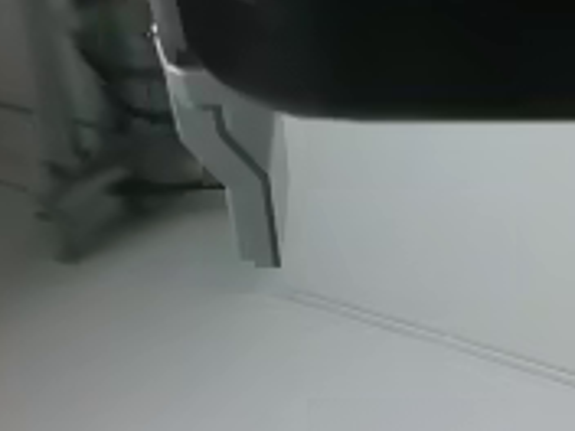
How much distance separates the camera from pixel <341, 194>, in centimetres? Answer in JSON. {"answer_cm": 179}
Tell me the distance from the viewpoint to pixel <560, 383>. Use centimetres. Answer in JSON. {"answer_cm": 168}
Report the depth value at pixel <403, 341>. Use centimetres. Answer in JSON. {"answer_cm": 182}
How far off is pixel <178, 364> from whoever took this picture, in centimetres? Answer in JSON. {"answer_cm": 181}
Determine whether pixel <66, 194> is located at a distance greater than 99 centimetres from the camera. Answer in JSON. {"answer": true}
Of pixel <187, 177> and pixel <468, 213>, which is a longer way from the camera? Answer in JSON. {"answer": "pixel <187, 177>"}
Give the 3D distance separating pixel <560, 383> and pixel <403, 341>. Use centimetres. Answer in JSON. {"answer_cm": 30}
